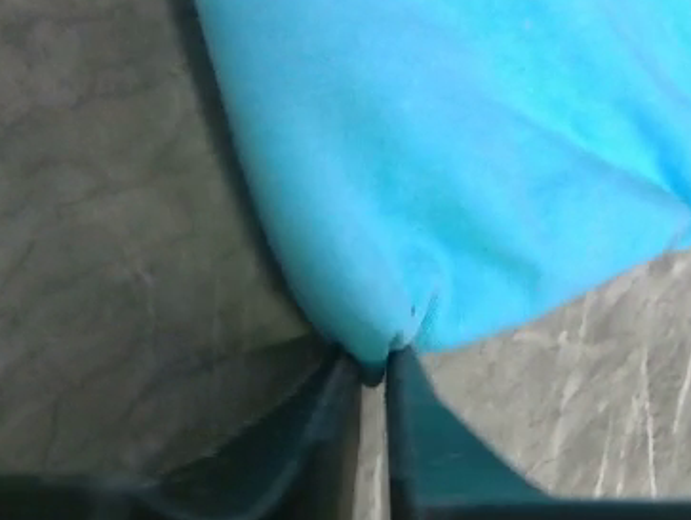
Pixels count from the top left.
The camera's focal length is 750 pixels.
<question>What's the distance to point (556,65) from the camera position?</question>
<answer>Around 16.0 cm.</answer>
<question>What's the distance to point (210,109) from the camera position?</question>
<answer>Around 12.5 cm.</answer>
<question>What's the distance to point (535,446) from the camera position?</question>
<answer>Around 20.7 cm.</answer>
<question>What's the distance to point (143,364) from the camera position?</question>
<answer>Around 12.6 cm.</answer>
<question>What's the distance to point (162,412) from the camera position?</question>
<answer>Around 12.9 cm.</answer>
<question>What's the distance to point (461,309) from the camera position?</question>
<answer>Around 15.0 cm.</answer>
